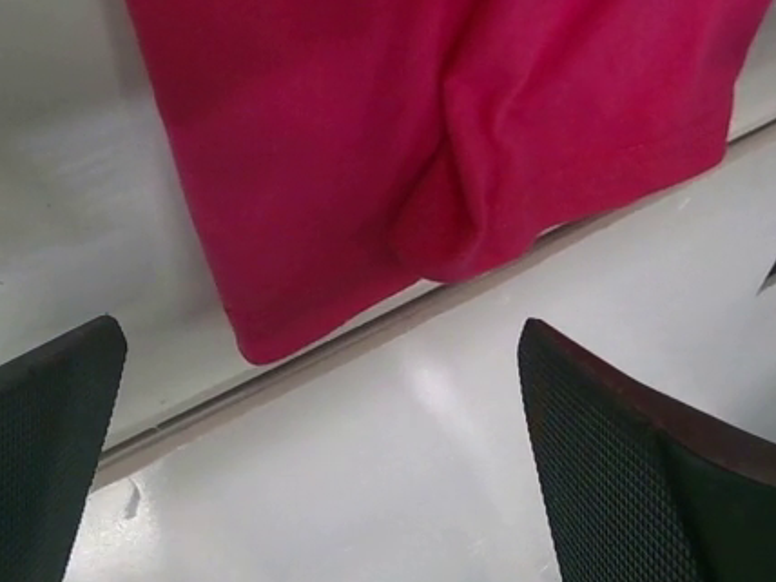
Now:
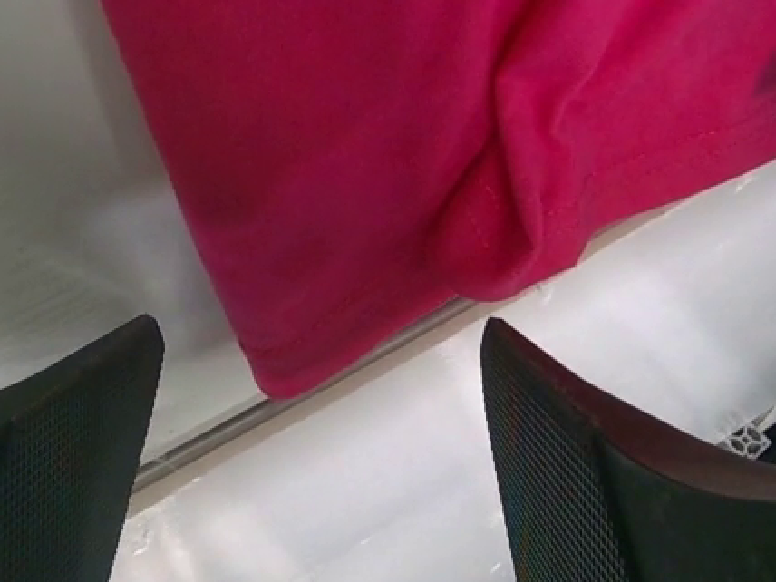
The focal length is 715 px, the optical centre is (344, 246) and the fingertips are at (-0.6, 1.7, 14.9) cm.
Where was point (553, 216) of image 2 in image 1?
[498, 206]
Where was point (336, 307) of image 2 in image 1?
[312, 280]
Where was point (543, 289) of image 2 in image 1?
[499, 287]
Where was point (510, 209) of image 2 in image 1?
[460, 198]
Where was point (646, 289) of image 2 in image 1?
[602, 298]
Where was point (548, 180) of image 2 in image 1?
[492, 178]
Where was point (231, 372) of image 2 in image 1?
[217, 345]
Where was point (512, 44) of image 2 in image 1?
[455, 53]
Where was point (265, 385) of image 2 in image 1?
[248, 350]
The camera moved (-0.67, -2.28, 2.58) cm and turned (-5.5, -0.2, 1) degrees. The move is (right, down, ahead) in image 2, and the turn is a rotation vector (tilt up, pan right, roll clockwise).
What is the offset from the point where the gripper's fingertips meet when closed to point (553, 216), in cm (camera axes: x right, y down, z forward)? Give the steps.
In image 1: (498, 206)
Lens distortion: small
With the camera's turn undone = (498, 206) rotated by (5.5, 0.2, -1) degrees = (501, 134)
Shift in y = 134 − 216 = -82 px
Pixels from centre = 134 − 246 = -112 px
Depth = (focal length × move down − pixels from centre × move ahead) ÷ shift = (715 × (-2.28) − (-112) × 2.58) ÷ (-82) = (-1630.2 − (-288.96)) ÷ (-82) = -1341.24 ÷ (-82) = 16.4 cm
Right of the camera = (x − centre x) × depth ÷ focal length = (553 − 344) × 16.4 ÷ 715 = 4.8 cm
Down from the camera = (y − centre y) × depth ÷ focal length = (216 − 246) × 16.4 ÷ 715 = -0.7 cm
Offset = (right, down, depth) − fingertips = (4.8, -0.7, 16.4) − (-0.6, 1.7, 14.9) = (5.4, -2.4, 1.5) cm
Between the fingers? no
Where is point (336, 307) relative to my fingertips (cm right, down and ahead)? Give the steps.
In image 1: (312, 280)
Lens distortion: small
With the camera's turn undone = (312, 280) rotated by (5.5, 0.2, -1) degrees = (315, 212)
Shift in y = 212 − 307 = -95 px
Pixels from centre = 212 − 246 = -34 px
Depth = (focal length × move down − pixels from centre × move ahead) ÷ shift = (715 × (-2.28) − (-34) × 2.58) ÷ (-95) = (-1630.2 − (-87.72)) ÷ (-95) = -1542.48 ÷ (-95) = 16.2 cm
Right of the camera = (x − centre x) × depth ÷ focal length = (336 − 344) × 16.2 ÷ 715 = -0.2 cm
Down from the camera = (y − centre y) × depth ÷ focal length = (307 − 246) × 16.2 ÷ 715 = 1.4 cm
Offset = (right, down, depth) − fingertips = (-0.2, 1.4, 16.2) − (-0.6, 1.7, 14.9) = (0.4, -0.3, 1.3) cm
Between the fingers? maybe
